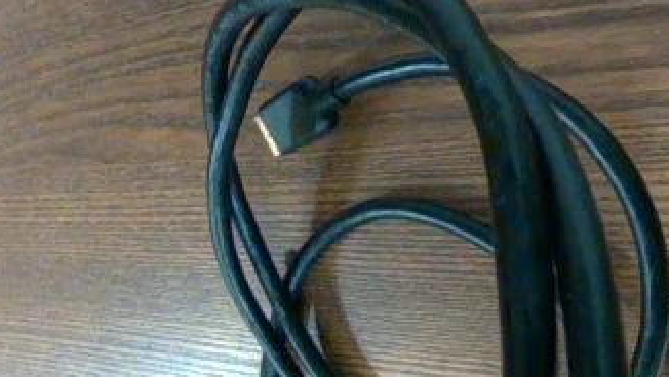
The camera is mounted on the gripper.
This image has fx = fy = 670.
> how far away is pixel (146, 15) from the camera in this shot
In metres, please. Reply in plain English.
In camera coordinates, pixel (146, 15) has a depth of 0.224 m.
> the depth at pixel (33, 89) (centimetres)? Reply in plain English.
Pixel (33, 89) sits 25.8 cm from the camera.
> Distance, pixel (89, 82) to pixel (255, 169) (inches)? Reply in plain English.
Pixel (89, 82) and pixel (255, 169) sit about 3.1 in from each other.
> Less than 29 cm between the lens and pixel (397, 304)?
yes
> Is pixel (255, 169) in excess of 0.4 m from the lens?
no
